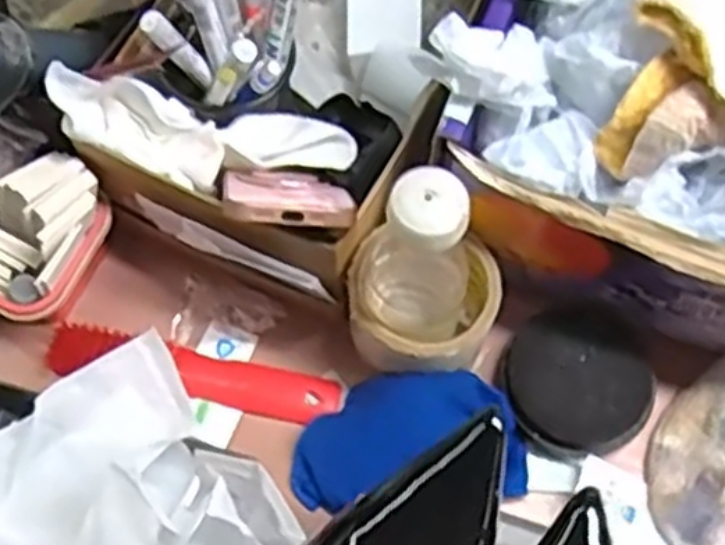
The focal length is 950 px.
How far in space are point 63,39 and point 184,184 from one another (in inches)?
5.80

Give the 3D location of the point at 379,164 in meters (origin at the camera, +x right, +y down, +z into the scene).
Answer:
(0.010, -0.064, 0.562)

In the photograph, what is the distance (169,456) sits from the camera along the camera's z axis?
0.55 m

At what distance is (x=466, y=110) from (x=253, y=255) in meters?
0.15

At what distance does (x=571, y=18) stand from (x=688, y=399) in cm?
24.7

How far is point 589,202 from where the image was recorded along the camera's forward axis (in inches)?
20.67

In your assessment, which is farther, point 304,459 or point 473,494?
point 304,459

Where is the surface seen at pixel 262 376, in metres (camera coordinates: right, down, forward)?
(-0.066, 0.068, 0.622)

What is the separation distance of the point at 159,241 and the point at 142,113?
10.4 cm

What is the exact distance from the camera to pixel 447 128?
523mm

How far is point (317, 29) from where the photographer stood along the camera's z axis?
0.66 metres

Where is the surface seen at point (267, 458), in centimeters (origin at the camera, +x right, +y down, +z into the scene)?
(-6.0, 11.7, 60.4)

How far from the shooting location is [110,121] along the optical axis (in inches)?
22.82

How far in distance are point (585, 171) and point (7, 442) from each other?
36.9cm

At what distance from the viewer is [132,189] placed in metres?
0.59

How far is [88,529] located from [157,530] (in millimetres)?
61

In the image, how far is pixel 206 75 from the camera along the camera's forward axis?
60.9 centimetres

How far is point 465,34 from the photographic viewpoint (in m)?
0.52

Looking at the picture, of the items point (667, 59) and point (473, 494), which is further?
point (667, 59)

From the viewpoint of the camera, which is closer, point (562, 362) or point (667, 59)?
point (667, 59)

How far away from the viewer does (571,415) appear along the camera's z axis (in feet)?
1.85

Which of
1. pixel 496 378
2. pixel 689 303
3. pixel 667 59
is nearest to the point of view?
pixel 667 59

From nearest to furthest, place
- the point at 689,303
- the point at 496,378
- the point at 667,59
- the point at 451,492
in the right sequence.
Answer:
the point at 451,492 < the point at 667,59 < the point at 689,303 < the point at 496,378
